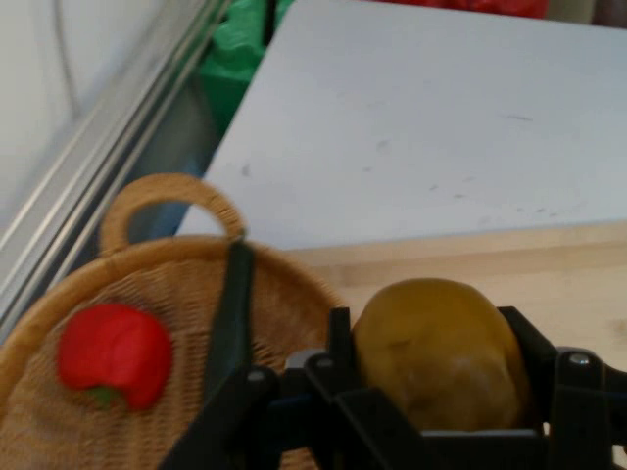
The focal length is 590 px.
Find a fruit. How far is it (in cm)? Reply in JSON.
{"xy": [441, 353], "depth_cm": 14.4}
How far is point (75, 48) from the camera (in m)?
0.670
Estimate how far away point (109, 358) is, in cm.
40.0
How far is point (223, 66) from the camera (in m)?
0.844
